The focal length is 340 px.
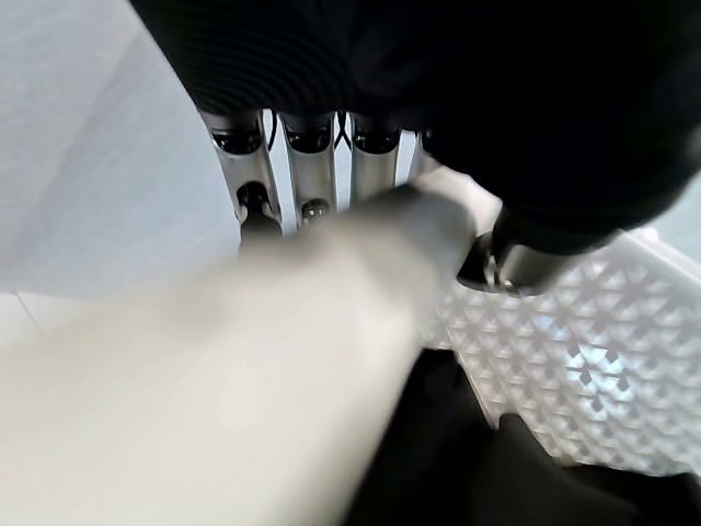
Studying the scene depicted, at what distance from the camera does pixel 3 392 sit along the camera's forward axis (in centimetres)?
4.6

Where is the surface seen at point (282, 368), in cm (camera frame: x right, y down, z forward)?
(-1.4, 1.6, 6.4)

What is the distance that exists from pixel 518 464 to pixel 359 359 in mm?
39

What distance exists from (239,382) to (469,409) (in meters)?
0.050

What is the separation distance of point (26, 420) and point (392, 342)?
59mm

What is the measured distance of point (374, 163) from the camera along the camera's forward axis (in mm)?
106

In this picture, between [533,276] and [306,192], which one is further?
[306,192]

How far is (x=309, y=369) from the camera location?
64 millimetres

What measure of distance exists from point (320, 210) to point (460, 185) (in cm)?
7.0

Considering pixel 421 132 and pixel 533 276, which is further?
pixel 533 276

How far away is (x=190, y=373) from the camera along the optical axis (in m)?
0.060

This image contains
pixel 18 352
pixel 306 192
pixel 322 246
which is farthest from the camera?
pixel 306 192

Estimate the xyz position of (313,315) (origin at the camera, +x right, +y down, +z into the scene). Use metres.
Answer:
(-0.009, 0.007, 0.069)

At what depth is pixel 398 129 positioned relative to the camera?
101mm

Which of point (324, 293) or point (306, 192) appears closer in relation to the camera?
point (324, 293)

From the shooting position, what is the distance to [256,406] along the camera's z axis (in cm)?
6.1

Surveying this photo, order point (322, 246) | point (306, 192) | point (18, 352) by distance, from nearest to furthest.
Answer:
point (18, 352), point (322, 246), point (306, 192)

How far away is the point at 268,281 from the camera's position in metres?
0.069

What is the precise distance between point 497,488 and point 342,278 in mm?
51

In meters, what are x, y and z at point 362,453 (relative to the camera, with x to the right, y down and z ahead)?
(0.001, 0.031, 0.062)

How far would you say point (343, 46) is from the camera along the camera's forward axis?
1.74 inches

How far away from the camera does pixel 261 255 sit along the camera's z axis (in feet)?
0.234
